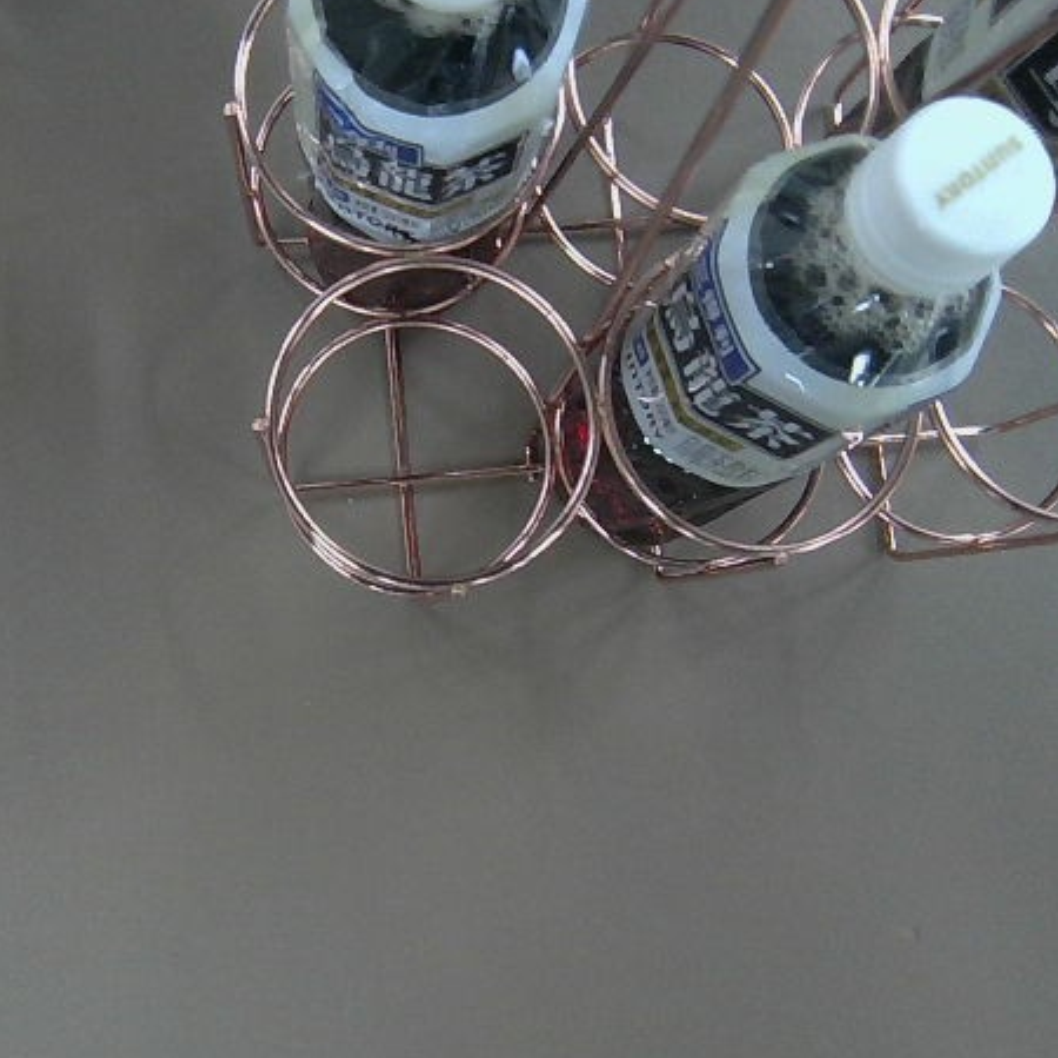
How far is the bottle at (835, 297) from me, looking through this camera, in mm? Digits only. 212
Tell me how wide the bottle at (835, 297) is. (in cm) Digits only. 6.0
